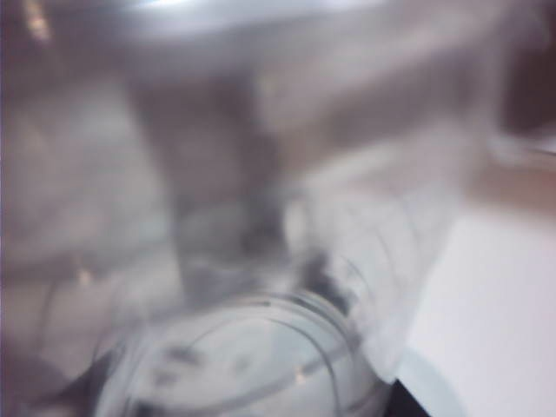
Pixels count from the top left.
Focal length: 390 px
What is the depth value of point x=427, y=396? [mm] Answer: Its depth is about 189 millimetres.
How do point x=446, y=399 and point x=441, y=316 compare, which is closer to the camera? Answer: It's point x=446, y=399.
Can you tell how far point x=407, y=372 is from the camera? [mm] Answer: That's 200 millimetres.
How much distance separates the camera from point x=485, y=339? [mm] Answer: That's 211 millimetres.
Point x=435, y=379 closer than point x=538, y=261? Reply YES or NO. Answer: YES
